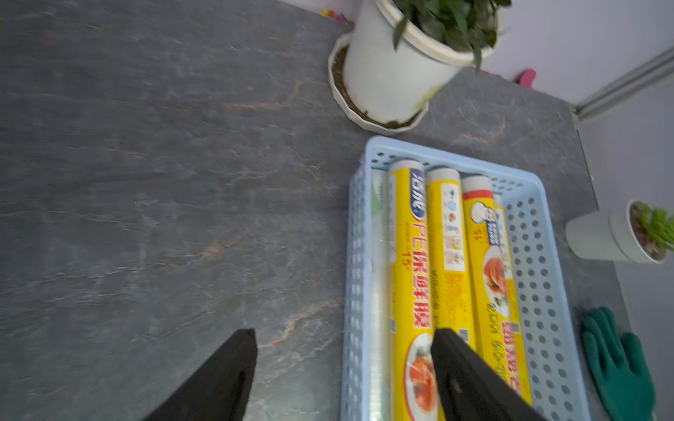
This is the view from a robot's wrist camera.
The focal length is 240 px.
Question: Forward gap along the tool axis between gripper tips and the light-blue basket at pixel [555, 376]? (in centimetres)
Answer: 9.6 cm

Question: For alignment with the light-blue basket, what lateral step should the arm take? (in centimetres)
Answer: 24.9 cm right

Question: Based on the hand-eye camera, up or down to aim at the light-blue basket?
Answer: Down

